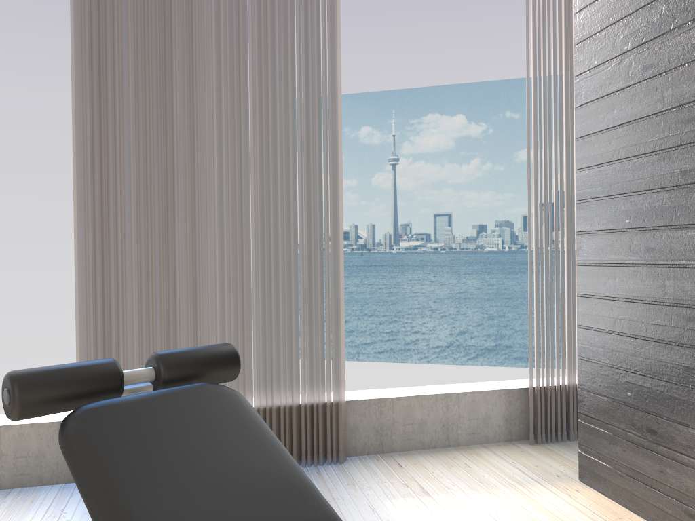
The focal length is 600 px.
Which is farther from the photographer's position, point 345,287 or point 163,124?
point 345,287

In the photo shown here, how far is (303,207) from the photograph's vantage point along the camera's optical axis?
269 cm

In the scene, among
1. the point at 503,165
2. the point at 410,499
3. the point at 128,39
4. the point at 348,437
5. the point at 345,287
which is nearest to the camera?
the point at 410,499

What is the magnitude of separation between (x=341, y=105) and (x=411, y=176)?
97.8 ft

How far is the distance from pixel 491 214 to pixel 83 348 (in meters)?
29.9

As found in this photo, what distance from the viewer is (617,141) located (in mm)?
2193

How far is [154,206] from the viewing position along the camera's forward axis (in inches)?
98.3

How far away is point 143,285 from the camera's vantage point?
250 cm

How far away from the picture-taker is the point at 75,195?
2.42 meters

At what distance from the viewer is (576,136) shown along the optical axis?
2433 mm

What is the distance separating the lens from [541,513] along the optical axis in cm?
215

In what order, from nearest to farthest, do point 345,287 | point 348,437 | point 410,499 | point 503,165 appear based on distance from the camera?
point 410,499 → point 348,437 → point 503,165 → point 345,287

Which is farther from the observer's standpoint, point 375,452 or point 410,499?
point 375,452

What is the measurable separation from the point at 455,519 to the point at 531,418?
96 cm

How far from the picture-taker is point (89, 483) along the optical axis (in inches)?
34.5

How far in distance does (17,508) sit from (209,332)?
95 centimetres

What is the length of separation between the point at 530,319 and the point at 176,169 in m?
1.78

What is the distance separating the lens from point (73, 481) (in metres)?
2.50

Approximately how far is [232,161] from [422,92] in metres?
30.8

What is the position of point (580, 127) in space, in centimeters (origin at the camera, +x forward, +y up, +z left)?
(241, 53, -93)

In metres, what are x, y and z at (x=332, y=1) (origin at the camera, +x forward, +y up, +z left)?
(2.71, 1.17, 0.07)

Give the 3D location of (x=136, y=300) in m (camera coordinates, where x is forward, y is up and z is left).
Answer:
(2.49, -0.17, 0.87)
